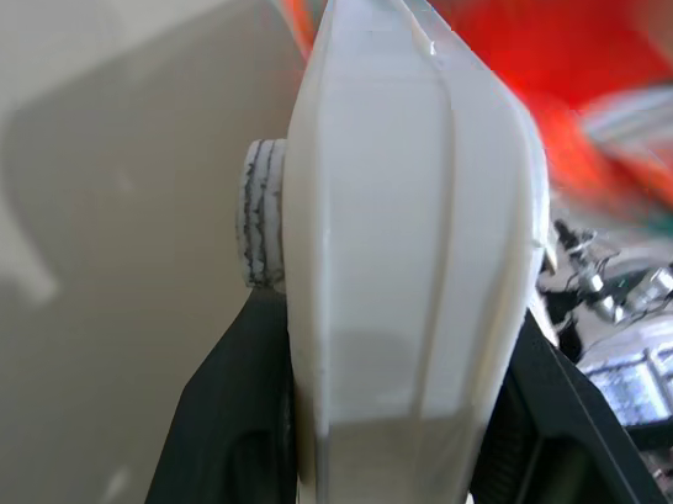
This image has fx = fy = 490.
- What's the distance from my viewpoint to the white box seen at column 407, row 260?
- 2.2 inches
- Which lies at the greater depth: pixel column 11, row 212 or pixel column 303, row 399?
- pixel column 11, row 212
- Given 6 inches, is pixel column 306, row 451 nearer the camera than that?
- yes
